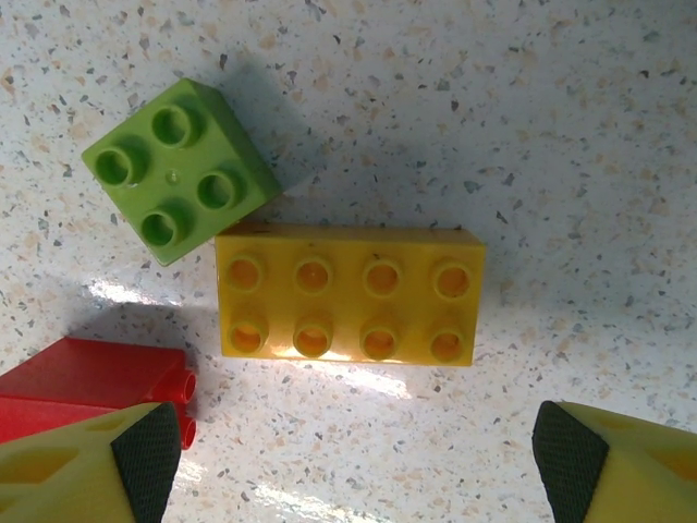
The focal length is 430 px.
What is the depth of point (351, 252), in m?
0.10
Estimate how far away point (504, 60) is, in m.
0.10
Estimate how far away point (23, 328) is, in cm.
12.9
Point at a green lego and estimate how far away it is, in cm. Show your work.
Pixel: (180, 168)
Edge pixels: (123, 214), (242, 127)
Span in the image = √((242 - 123)² + (214 - 127)²) = 147 px
Actual span ≈ 3.5 cm
Distance = focal length · actual span / span in the image = 430 · 3.5 / 147 = 10.2 cm
